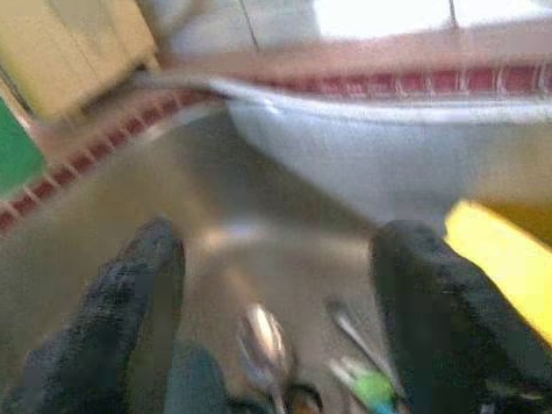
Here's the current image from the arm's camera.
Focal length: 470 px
How much is the distance from the surface at (299, 199) to the surface at (403, 287)?
Options: 681 millimeters | 311 millimeters
311 millimeters
What distance separates the surface at (353, 347) from the camera?
Options: 608 millimeters | 1093 millimeters | 338 millimeters
338 millimeters
need distance the surface at (61, 29) to the surface at (353, 347)
Options: 2506 millimeters | 366 millimeters | 695 millimeters | 1320 millimeters
366 millimeters
Can you tell how far the surface at (285, 151) is from the camera?
Options: 216 millimeters | 371 millimeters
371 millimeters
